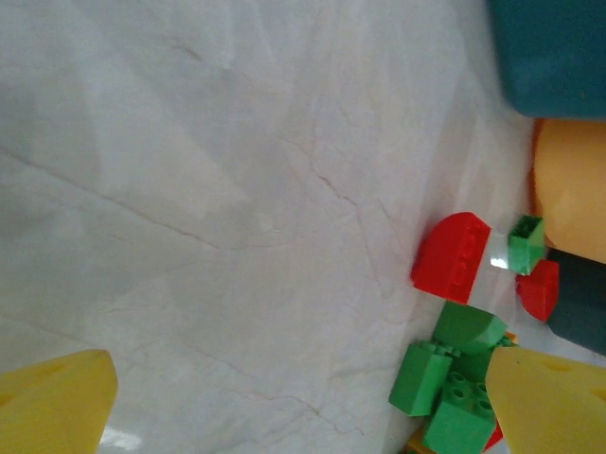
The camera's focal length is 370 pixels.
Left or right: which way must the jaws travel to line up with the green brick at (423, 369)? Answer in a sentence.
With respect to the fingers, the green brick at (423, 369) is located on the right.
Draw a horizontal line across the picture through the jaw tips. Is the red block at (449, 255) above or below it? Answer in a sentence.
The red block at (449, 255) appears above the jaw tips in the picture.
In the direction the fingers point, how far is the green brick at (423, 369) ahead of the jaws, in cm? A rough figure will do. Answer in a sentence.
The approach depth from the fingertips to the green brick at (423, 369) is about 9 cm.
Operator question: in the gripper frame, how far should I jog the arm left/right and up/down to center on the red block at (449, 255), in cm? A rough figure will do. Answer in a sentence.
Aligning the claw with the red block at (449, 255) in the gripper's own frame takes 8 cm to the right and 3 cm down.
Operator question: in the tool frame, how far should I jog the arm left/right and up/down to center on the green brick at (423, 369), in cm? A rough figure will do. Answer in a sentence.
To center the green brick at (423, 369) on the tool axis, the gripper moves 7 cm to the right and 10 cm down.
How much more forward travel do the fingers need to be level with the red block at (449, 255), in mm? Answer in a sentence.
The gripper's remaining advance to be level with the red block at (449, 255) is 102 mm.
